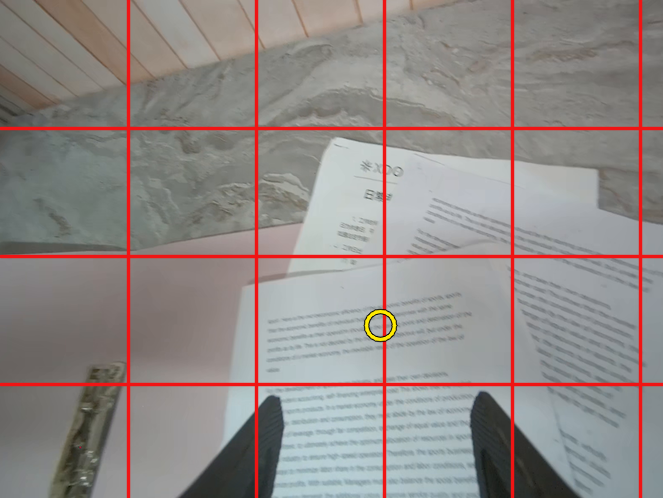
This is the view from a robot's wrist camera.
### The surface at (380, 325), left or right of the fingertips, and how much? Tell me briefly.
0.9 centimeters to the right, approximately.

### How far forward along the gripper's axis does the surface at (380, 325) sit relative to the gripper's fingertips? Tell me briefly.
It's 9.6 centimeters.

